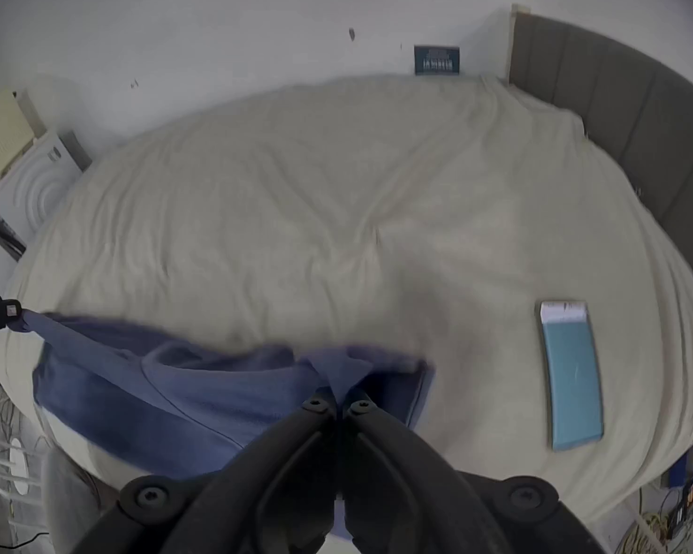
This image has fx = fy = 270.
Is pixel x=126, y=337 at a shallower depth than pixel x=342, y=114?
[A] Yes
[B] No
A
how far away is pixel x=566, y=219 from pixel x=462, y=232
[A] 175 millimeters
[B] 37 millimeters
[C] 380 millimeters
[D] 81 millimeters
A
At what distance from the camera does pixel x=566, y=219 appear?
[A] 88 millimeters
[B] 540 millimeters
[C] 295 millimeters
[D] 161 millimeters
C
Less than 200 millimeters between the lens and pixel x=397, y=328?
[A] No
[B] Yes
A
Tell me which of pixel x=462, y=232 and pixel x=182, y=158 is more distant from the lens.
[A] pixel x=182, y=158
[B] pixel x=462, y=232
A
